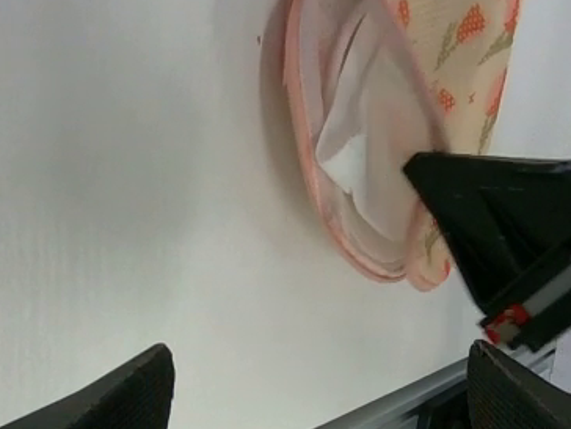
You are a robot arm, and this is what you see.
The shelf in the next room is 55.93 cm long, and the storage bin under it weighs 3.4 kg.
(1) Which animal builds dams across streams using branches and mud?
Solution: The beaver builds dams from branches and mud.
(2) So how far is the point seen at (349, 118) from the surface at (225, 289)?
Solution: Approximately 9cm
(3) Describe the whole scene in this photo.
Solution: A soft fabric item with pink edging and a cream, patterned side lies on a plain white surface, with pale material visible inside it. A black, angular device reaches in from the right and is close to the fabric. Dark gripper tips show along the bottom of the view.
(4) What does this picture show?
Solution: It shows a pink-edged, patterned fabric item on a white surface, with black gripper parts around it.
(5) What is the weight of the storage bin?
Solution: The storage bin weighs 3.4 kg.
